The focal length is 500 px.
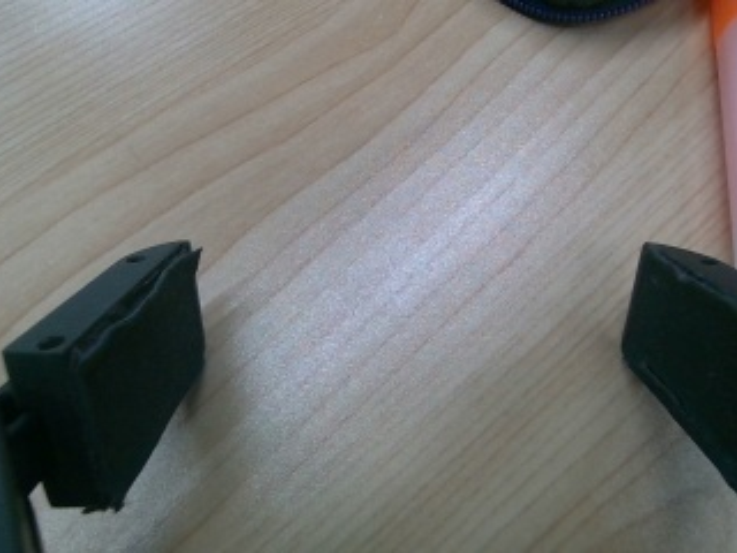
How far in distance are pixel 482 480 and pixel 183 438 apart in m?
0.056

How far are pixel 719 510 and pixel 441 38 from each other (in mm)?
125

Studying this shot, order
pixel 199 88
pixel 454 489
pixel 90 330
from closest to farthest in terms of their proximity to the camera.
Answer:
1. pixel 90 330
2. pixel 454 489
3. pixel 199 88

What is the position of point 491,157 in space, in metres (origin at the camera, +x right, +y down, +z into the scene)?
(0.030, -0.029, 0.119)

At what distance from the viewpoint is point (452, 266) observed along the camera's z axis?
10.8 cm

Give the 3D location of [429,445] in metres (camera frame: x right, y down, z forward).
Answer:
(0.012, 0.032, 0.093)

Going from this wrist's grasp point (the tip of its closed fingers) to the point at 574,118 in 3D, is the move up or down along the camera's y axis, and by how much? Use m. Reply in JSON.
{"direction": "up", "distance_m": 0.042}

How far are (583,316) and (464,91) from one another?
0.213 feet

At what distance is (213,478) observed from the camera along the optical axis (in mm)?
92

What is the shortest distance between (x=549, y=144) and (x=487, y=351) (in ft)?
0.183

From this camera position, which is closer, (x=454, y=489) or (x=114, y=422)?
(x=114, y=422)

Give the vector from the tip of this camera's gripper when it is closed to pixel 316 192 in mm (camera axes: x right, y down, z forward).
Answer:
(-25, -21, 5)

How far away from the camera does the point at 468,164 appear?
0.389 ft

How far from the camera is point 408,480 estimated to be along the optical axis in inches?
3.58

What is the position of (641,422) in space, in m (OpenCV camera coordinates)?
(0.053, 0.028, 0.094)

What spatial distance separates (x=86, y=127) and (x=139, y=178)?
2.2 cm

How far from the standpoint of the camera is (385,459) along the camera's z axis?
0.093m

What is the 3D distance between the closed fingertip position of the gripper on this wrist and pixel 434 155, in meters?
0.032

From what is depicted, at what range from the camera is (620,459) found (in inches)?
3.61

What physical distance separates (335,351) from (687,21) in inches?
5.30

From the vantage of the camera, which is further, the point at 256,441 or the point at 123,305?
the point at 256,441

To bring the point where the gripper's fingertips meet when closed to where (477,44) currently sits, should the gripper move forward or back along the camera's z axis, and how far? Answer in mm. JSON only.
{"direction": "forward", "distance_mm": 23}

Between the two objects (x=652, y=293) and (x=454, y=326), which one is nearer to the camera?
(x=652, y=293)

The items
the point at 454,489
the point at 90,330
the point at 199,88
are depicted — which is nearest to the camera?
the point at 90,330

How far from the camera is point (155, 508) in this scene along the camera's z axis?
0.090 metres

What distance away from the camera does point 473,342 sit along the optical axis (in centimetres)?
10.1

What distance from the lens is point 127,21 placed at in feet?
0.458
